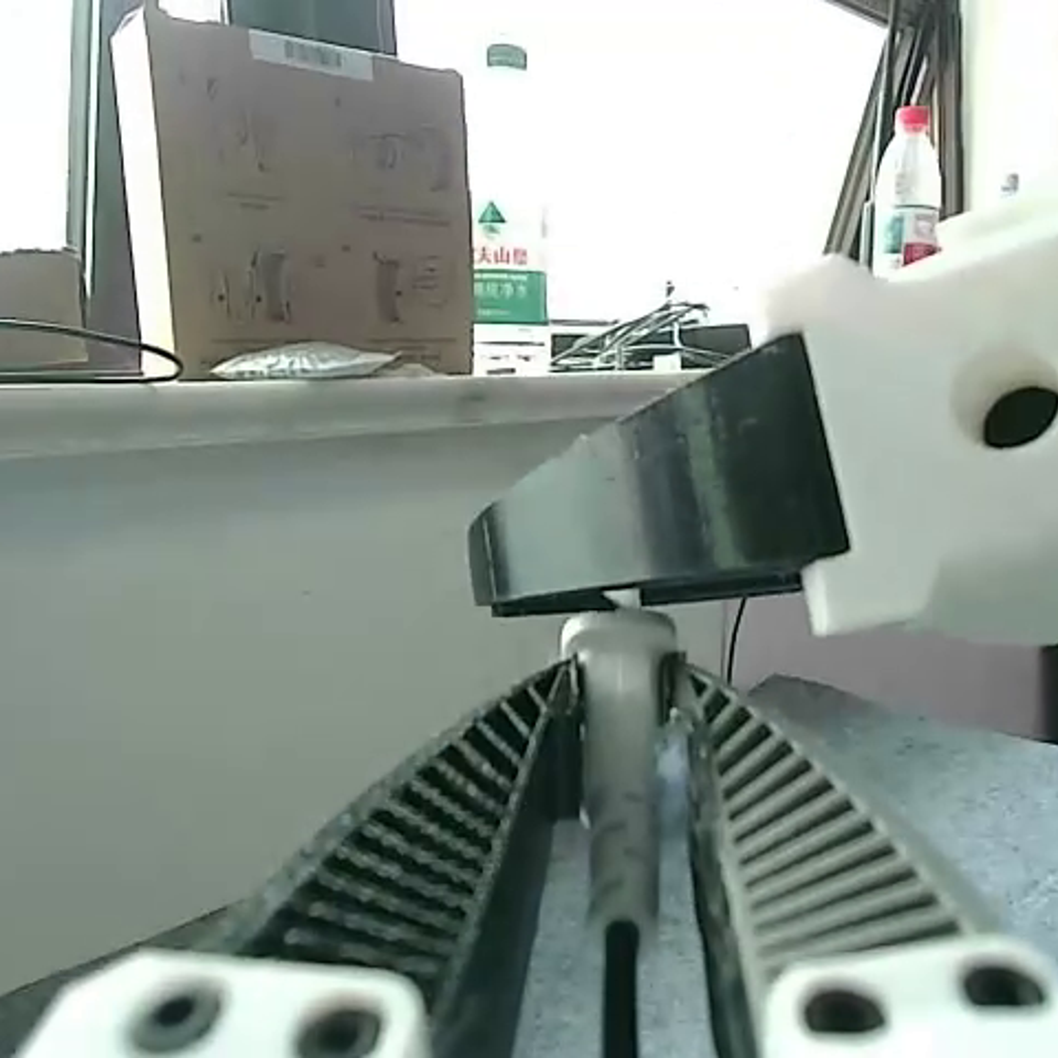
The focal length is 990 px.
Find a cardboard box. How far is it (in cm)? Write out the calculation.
Location: (294, 166)
Endpoints: (126, 191), (466, 185)
Size in pixels = √((466 - 126)² + (191 - 185)²) = 340 px
True size ≈ 19.1 cm
Depth = focal length · true size / size in pixels = 990 · 19.1 / 340 = 55.6 cm
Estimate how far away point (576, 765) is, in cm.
12.6
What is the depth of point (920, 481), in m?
0.111
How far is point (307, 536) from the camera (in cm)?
52.3
